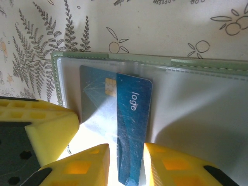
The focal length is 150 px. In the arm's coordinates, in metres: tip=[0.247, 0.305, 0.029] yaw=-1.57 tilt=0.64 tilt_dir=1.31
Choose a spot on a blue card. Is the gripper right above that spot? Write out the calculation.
Blue card: pixel (133, 104)
Where the gripper would land: (135, 142)
Error right in the picture ≈ -0.001 m
Error up in the picture ≈ 0.027 m
Picture right, in the arm's axes = (cos(yaw), sin(yaw)) = (cos(-1.57), sin(-1.57)) = (0.001, -1.000)
Picture up, in the arm's axes = (-sin(yaw), cos(yaw)) = (1.000, 0.001)
Move = error right × picture right + error up × picture up = -0.001 × (0.001, -1.000) + 0.027 × (1.000, 0.001) = (0.027, 0.001) m
Goal = tip + move = (0.247, 0.305) + (0.027, 0.001) = (0.274, 0.306) m
Length of the move = √(0.027² + 0.001²) = 0.027 m
Lined up (within 0.02 m)? 0.027 ≥ 0.02, so no
